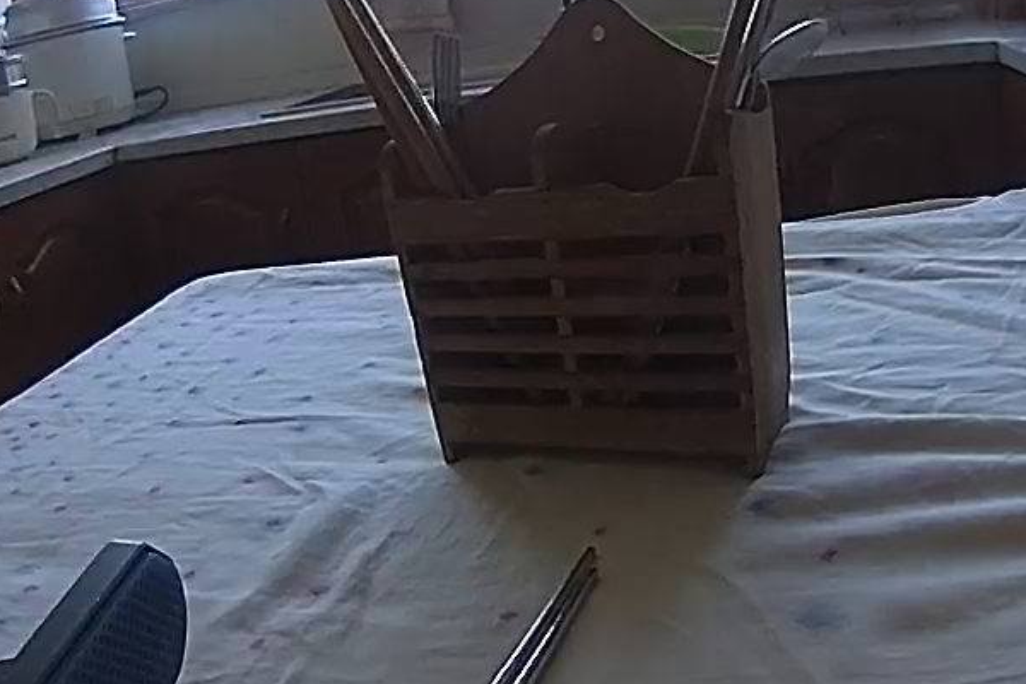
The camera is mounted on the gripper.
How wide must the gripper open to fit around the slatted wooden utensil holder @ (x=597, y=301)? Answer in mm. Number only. 152
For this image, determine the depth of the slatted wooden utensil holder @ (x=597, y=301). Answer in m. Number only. 0.399
